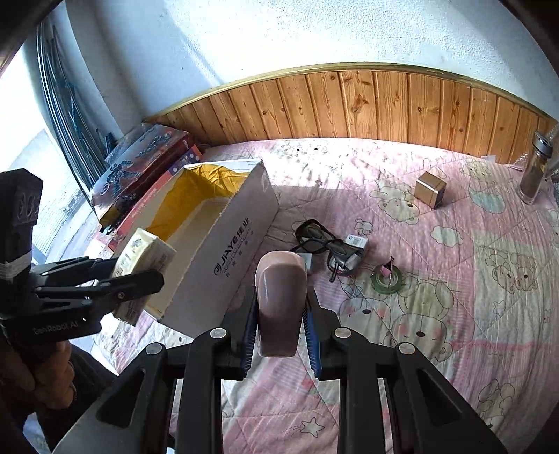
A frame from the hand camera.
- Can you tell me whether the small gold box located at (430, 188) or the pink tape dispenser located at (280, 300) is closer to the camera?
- The pink tape dispenser
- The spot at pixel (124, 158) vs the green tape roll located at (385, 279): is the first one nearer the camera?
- No
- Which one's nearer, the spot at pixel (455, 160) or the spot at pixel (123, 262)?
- The spot at pixel (123, 262)
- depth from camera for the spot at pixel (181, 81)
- 58.1 centimeters
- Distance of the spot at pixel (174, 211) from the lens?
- 45.7 centimeters
